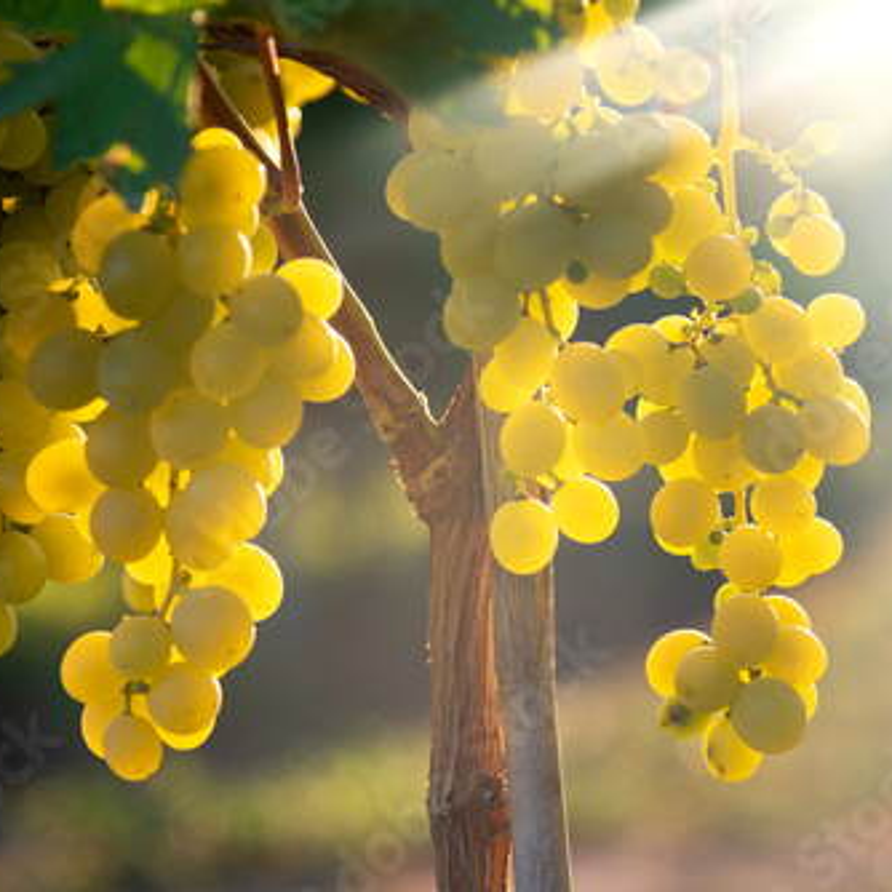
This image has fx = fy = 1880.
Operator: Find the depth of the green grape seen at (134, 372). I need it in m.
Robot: 0.389 meters
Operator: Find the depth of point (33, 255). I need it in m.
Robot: 0.435 meters
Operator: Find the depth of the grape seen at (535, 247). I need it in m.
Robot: 0.394 meters
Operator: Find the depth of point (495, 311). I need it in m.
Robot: 0.403 meters
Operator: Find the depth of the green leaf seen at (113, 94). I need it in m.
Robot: 0.345 meters
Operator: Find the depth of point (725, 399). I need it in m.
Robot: 0.422 meters
